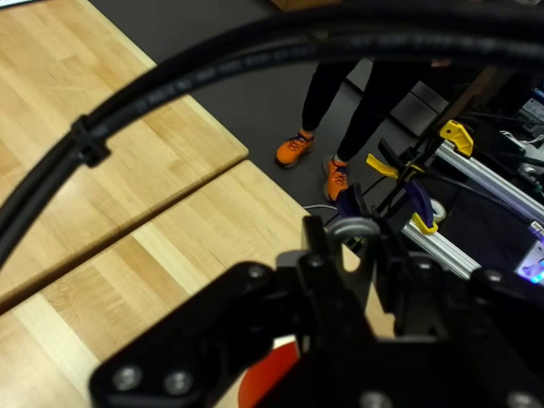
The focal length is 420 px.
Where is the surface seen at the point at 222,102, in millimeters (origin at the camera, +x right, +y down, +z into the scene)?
(-258, -536, 2186)

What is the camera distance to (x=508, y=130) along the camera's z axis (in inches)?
37.72

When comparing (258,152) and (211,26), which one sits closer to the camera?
(258,152)

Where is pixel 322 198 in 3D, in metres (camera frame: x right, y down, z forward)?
(0.244, -0.029, 2.001)

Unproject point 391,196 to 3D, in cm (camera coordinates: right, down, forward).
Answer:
(27.3, -1.6, 94.6)

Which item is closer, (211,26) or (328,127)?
(328,127)

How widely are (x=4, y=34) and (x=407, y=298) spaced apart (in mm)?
658

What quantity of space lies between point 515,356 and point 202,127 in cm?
54.4

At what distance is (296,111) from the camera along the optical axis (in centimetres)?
232.7

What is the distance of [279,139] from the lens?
215.6 cm

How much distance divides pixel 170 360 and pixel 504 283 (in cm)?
9.2

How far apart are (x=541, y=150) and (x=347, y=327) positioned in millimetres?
1004

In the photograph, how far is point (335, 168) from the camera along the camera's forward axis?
2.035 m

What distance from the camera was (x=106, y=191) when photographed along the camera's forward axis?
47.5 cm

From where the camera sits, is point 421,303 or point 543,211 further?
point 543,211

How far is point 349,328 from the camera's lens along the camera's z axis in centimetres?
9.0

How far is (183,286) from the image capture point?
44.0cm

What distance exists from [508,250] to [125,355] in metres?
0.781

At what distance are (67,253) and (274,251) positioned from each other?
22.6 centimetres

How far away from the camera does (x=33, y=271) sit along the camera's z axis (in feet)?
1.313

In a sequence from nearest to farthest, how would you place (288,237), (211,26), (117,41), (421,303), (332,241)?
(421,303) → (332,241) → (288,237) → (117,41) → (211,26)

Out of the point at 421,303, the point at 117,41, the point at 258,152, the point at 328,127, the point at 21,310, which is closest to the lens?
the point at 421,303

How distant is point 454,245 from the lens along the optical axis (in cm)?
66.4
